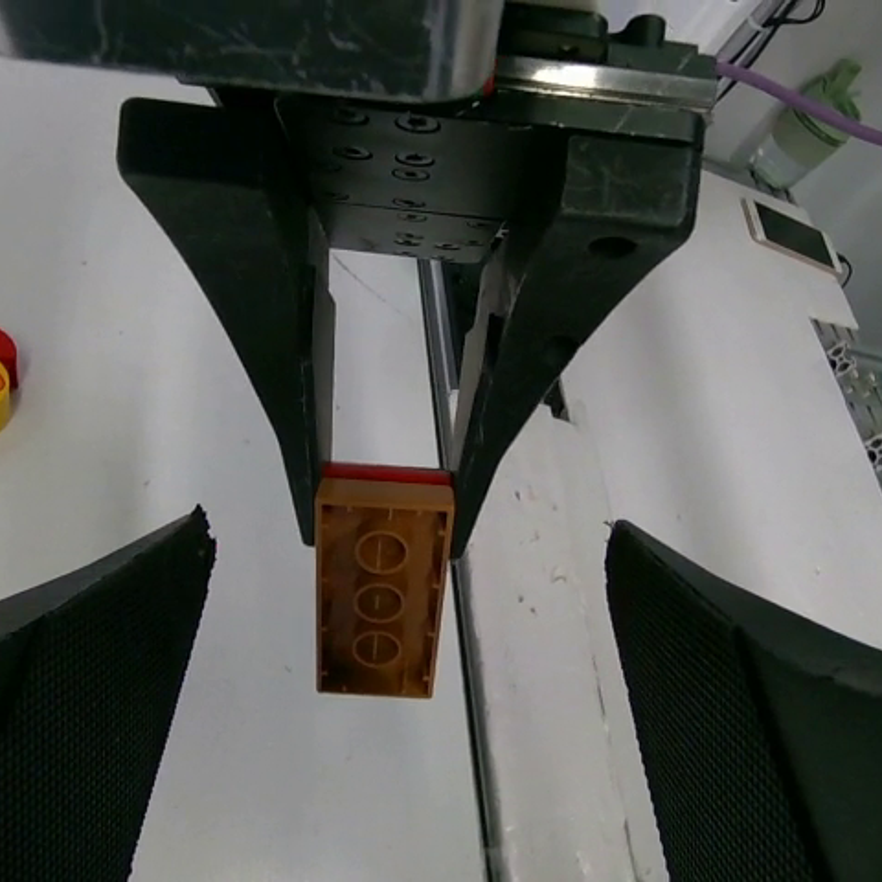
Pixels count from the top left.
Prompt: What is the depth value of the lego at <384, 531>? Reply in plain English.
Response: Roughly 0.168 m from the viewpoint.

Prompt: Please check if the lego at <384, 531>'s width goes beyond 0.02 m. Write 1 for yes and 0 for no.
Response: 1

